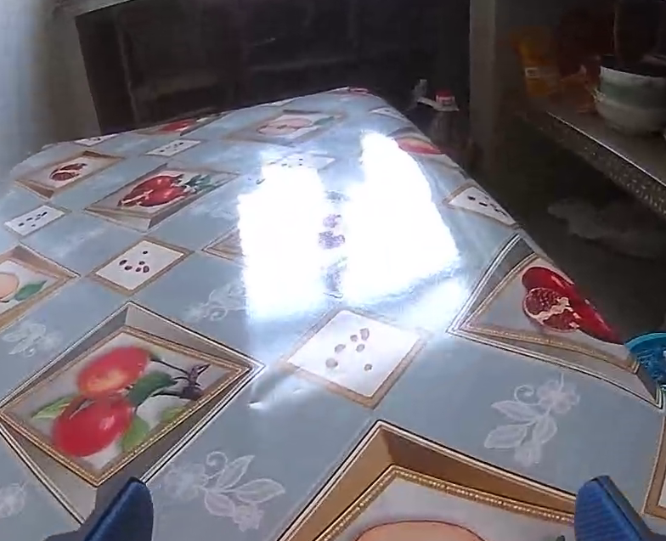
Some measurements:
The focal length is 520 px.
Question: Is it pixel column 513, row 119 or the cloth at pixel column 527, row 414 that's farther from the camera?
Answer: pixel column 513, row 119

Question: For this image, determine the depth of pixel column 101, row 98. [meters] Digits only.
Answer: 1.286

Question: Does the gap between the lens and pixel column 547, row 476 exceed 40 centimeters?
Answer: no

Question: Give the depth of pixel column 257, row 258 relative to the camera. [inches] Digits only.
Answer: 15.4

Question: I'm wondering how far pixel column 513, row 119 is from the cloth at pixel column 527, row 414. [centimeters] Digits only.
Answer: 110.8

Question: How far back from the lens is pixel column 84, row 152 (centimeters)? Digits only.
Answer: 69.7

